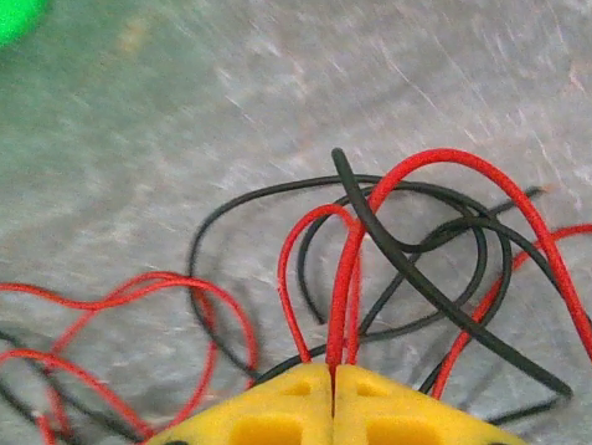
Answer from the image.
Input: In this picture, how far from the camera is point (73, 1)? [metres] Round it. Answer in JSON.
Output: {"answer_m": 0.24}
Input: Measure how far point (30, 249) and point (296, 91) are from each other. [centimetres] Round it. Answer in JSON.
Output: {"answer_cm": 15}
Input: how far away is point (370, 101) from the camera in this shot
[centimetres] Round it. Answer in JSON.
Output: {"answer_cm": 20}
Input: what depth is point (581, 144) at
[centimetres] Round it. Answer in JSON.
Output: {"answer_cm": 17}
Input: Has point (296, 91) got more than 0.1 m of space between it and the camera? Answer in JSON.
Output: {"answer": true}
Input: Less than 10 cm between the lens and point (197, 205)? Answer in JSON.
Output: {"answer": false}
